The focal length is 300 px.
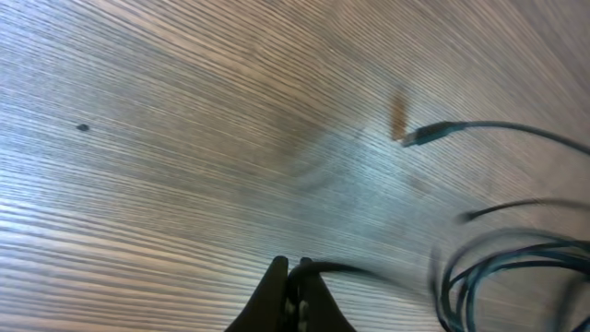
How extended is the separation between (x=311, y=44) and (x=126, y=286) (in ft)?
0.725

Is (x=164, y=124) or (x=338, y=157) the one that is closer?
(x=164, y=124)

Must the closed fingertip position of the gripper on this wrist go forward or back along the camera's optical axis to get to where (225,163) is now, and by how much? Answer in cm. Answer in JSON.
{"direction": "forward", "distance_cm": 11.6}

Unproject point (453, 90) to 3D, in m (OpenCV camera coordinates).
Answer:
(0.135, -0.065, 0.255)

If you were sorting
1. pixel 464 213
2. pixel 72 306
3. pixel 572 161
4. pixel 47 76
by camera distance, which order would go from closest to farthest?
pixel 47 76 < pixel 72 306 < pixel 464 213 < pixel 572 161

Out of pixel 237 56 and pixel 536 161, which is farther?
pixel 536 161

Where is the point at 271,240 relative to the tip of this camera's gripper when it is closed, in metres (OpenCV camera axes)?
(-0.020, 0.028, 0.157)

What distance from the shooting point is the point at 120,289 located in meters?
0.222

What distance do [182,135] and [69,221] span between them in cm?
9.2

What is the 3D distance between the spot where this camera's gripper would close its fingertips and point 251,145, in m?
0.131

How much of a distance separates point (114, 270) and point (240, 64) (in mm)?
172

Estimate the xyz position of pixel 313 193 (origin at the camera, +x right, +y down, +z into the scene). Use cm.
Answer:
(1.5, 2.2, 24.7)

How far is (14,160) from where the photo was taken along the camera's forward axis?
16.8cm

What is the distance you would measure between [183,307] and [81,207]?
0.118 meters

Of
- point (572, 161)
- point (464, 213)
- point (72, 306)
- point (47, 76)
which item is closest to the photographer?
point (47, 76)

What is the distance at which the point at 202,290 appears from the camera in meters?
0.249

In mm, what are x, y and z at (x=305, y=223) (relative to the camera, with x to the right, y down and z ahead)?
(8, 49, 257)

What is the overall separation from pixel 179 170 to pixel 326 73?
0.121 metres

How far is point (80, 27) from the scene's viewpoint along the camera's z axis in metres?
0.155

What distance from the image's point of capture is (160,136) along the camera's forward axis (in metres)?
0.189

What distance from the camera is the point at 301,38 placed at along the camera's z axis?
0.195 metres

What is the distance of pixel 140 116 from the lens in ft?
0.593

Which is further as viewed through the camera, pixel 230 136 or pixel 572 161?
pixel 572 161

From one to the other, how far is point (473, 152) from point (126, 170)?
0.303 m

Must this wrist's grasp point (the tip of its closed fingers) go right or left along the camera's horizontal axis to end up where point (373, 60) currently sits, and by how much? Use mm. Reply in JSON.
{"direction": "right", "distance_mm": 58}

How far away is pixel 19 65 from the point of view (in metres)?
0.152

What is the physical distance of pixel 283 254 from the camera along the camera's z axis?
10.33 inches
